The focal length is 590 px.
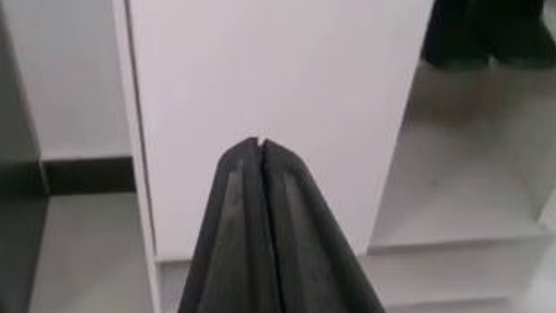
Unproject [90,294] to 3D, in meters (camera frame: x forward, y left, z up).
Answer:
(0.783, 0.262, -0.192)

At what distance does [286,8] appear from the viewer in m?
0.487

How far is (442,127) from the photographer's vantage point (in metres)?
0.877

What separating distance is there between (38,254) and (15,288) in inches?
4.86

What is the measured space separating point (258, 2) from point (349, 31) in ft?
0.271

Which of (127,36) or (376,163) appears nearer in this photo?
(127,36)

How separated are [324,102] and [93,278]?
17.98 inches

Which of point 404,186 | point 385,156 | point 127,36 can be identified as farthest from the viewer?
point 404,186

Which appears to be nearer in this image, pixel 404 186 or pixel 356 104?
pixel 356 104

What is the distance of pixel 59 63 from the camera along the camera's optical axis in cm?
79.6

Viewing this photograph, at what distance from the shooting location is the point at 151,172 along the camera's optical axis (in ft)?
1.908

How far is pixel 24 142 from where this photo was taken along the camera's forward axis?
31.81 inches

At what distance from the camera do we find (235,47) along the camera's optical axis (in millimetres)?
503

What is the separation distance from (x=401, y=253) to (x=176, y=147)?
0.349 meters

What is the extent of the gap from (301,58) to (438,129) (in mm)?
415

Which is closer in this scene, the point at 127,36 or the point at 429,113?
the point at 127,36

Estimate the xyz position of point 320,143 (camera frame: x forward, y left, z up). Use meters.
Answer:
(0.579, -0.041, 0.012)

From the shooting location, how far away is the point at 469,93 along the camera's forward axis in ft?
3.004

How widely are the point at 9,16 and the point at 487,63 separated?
1.921 feet

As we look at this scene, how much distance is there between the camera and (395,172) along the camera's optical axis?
80.3 centimetres

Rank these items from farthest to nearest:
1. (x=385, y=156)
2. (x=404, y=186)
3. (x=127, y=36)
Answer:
(x=404, y=186)
(x=385, y=156)
(x=127, y=36)

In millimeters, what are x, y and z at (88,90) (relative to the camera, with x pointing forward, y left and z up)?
(827, 275, 96)

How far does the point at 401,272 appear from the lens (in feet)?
2.569
